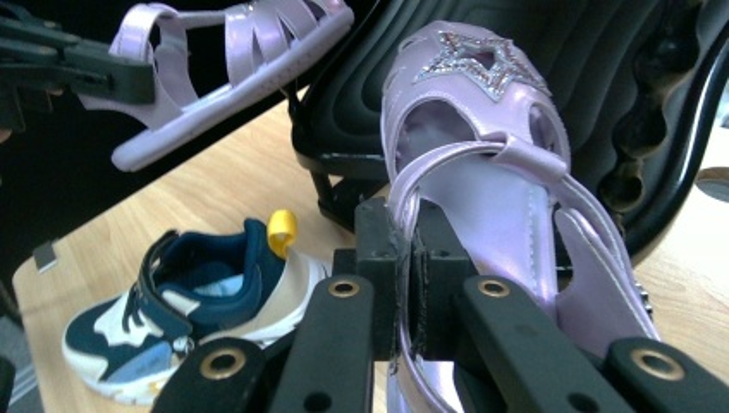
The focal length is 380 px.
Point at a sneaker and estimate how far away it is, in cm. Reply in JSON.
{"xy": [224, 286], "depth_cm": 27.7}
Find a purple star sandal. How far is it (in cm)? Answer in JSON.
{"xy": [504, 124], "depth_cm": 10.7}
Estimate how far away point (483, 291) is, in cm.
7.1
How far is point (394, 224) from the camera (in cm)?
10.6
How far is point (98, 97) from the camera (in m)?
0.201
